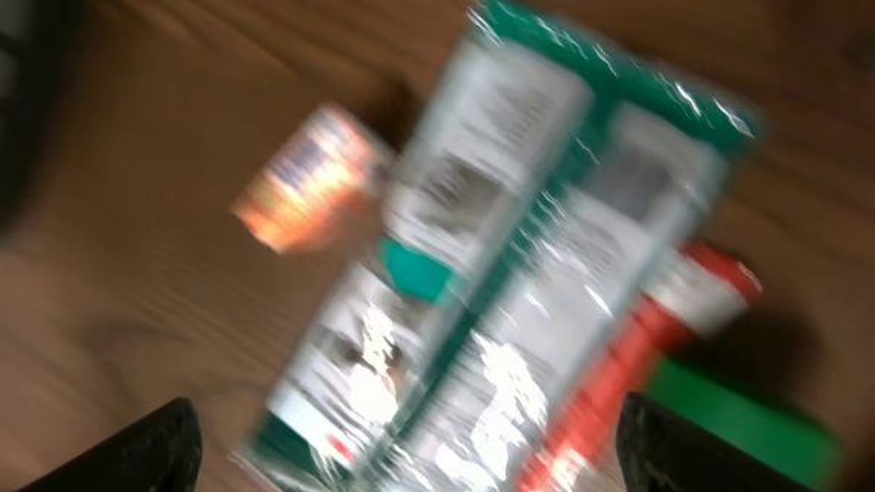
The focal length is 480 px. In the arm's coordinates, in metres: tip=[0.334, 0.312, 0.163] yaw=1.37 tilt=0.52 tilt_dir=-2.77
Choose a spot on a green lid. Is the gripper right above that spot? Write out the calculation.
Green lid: pixel (754, 424)
Where the gripper would land: (490, 332)
Offset right in the picture ≈ 0.102 m
Offset up in the picture ≈ -0.024 m
Picture right, in the arm's axes = (cos(yaw), sin(yaw)) = (cos(1.37), sin(1.37)) = (0.199, 0.980)
Picture up, in the arm's axes = (-sin(yaw), cos(yaw)) = (-0.980, 0.199)
Move = offset right × picture right + offset up × picture up = 0.102 × (0.199, 0.980) + (-0.024) × (-0.980, 0.199) = (0.044, 0.095) m
Goal = tip + move = (0.334, 0.312) + (0.044, 0.095) = (0.378, 0.407) m
Distance to move = √(0.044² + 0.095²) = 0.105 m
Lined up (within 0.02 m)? 0.105 ≥ 0.02, so no
